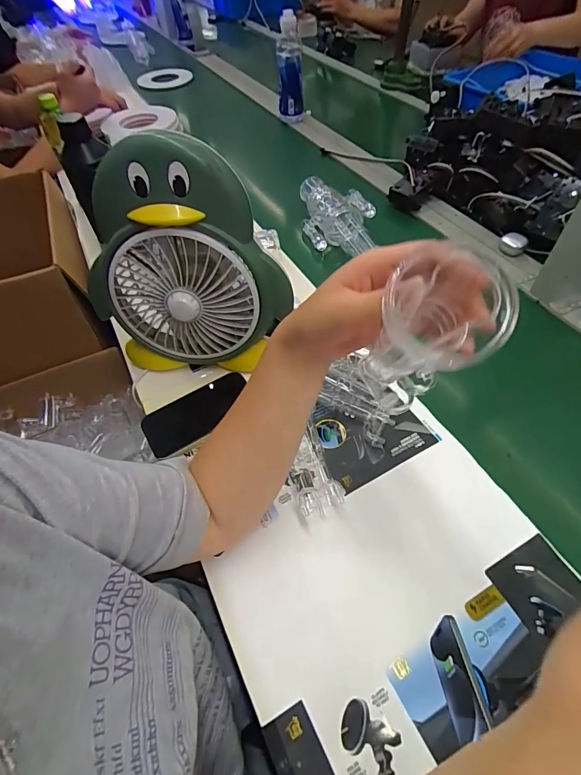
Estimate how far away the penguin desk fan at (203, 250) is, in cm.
49.6
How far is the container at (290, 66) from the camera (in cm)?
106.7
